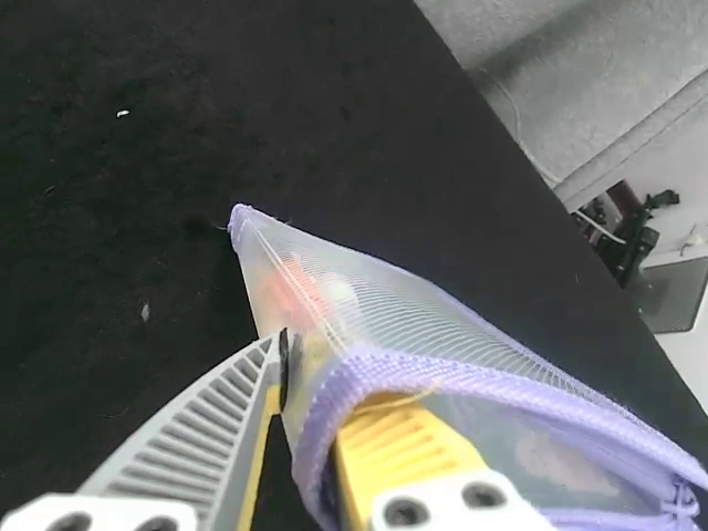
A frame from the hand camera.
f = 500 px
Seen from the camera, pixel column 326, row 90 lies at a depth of 0.359 meters.
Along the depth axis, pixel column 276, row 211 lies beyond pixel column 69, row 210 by 0.057 meters.
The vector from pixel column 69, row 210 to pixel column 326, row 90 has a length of 0.189 meters.
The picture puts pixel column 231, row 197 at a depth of 0.304 meters.
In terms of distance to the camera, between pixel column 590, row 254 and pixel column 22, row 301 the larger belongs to pixel column 590, row 254.
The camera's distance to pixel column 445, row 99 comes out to 0.414 meters.
